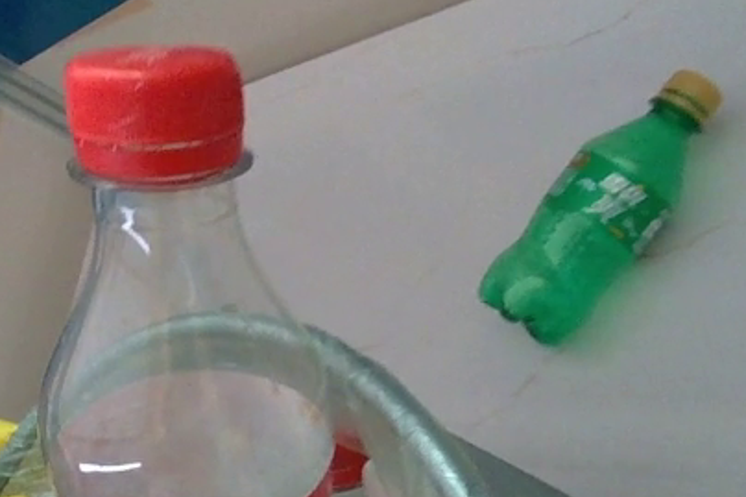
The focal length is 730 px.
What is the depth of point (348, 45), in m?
0.672
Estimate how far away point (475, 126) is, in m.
0.523
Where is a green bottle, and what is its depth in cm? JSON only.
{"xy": [617, 189], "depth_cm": 37.5}
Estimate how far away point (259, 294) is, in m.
0.151
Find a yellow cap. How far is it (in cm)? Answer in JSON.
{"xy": [691, 91], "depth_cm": 37.8}
